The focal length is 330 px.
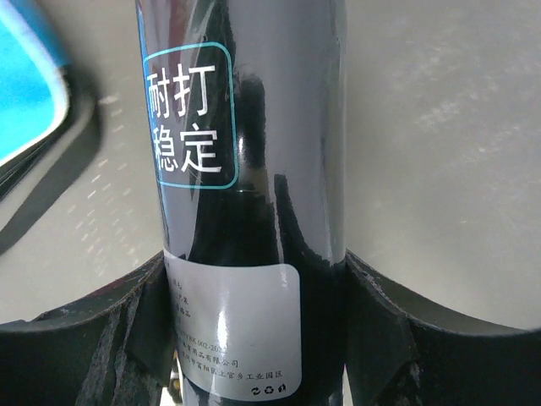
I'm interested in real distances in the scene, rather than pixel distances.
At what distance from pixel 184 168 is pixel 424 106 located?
5.96 inches

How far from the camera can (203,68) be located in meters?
0.08

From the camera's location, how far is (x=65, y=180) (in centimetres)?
27.5

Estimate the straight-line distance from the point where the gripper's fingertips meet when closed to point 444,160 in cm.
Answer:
11.9

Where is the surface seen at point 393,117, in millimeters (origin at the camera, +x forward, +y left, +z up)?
(188, -70, 51)

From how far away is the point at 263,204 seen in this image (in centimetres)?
8.3

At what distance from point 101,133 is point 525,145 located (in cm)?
27.5

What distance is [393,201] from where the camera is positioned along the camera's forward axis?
0.20 metres

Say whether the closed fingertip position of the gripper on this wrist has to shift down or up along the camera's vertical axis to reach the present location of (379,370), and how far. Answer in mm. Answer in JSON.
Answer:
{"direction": "down", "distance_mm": 23}

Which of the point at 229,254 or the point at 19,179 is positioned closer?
the point at 229,254

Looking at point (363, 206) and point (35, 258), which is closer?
point (363, 206)

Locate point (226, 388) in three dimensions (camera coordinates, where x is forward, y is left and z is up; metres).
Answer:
(0.092, 0.012, -0.051)

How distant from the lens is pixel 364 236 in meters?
0.22

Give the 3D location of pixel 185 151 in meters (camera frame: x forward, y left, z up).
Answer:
(0.084, 0.022, 0.014)

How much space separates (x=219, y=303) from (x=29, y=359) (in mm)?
46

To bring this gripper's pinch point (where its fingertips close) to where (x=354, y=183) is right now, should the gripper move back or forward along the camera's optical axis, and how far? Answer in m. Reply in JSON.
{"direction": "forward", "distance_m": 0.058}

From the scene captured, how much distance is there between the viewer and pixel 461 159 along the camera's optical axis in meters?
0.18

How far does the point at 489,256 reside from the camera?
0.647 ft

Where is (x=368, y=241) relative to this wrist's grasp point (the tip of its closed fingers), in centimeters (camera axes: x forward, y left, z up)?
(6.8, -6.8, -0.3)

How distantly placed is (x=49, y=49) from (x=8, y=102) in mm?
51

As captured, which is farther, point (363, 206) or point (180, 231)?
point (363, 206)

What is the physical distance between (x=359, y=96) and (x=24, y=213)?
12.27 inches

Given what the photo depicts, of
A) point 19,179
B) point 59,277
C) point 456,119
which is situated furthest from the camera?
point 59,277

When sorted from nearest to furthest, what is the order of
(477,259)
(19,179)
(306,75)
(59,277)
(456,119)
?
(306,75)
(456,119)
(477,259)
(19,179)
(59,277)

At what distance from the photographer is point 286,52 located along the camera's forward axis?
0.253 feet

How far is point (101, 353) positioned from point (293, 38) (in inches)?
3.16

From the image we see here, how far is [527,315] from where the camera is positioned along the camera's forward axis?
202mm
